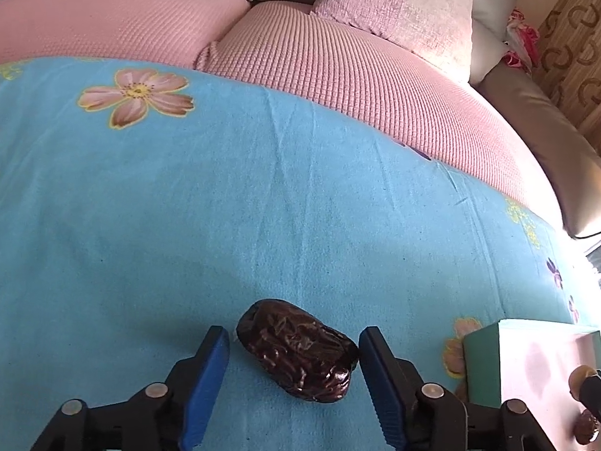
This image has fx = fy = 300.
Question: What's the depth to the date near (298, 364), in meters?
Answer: The depth is 0.102 m.

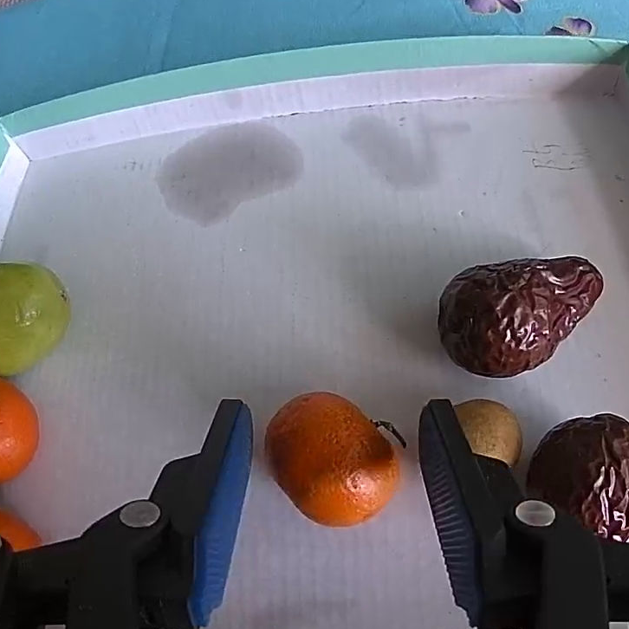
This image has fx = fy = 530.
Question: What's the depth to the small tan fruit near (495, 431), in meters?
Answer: The depth is 0.126 m.

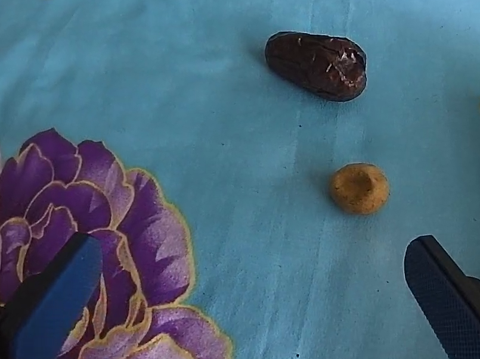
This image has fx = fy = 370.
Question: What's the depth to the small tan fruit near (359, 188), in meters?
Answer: The depth is 0.152 m.

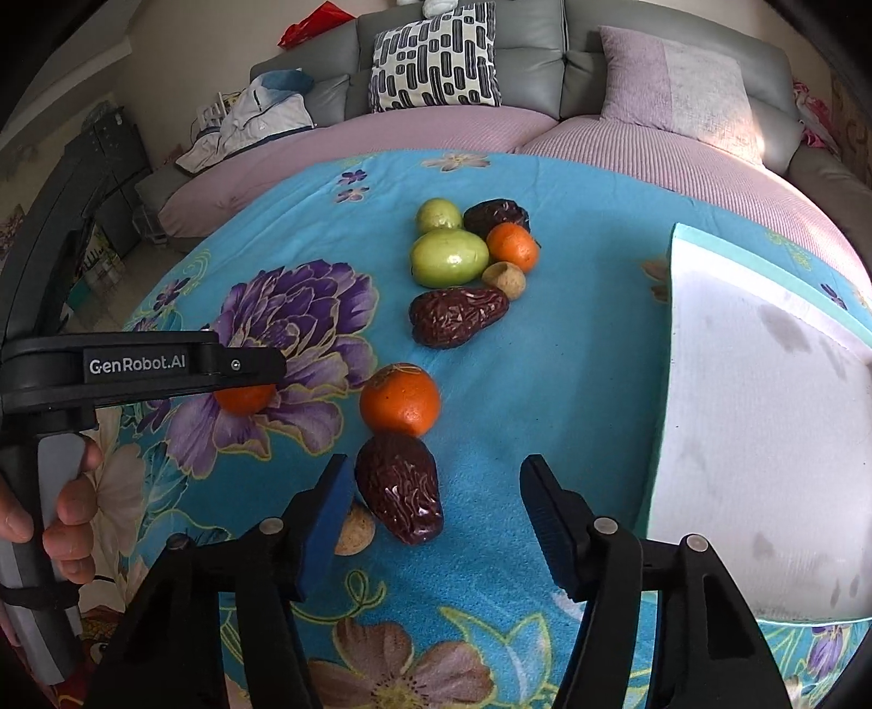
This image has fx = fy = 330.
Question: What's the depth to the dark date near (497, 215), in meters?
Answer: The depth is 0.213 m.

